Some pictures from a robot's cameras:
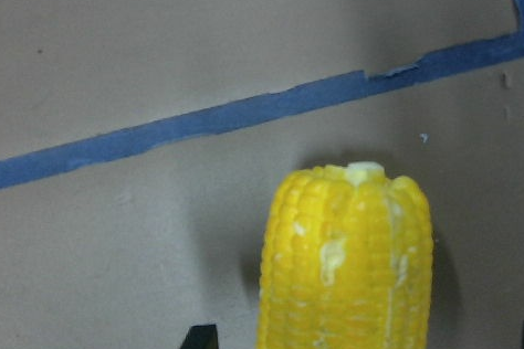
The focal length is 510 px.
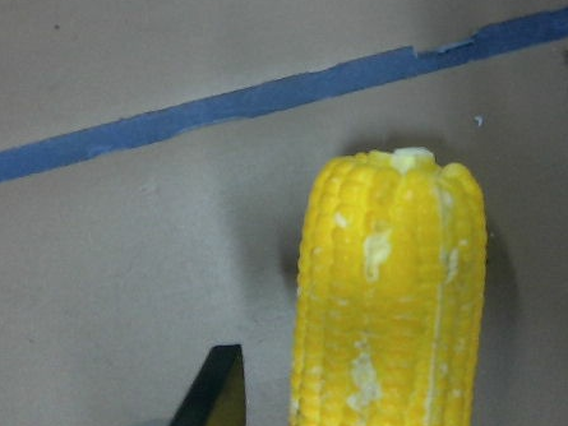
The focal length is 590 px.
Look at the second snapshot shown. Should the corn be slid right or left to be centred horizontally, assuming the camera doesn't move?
left

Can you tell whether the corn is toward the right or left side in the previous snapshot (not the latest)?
right

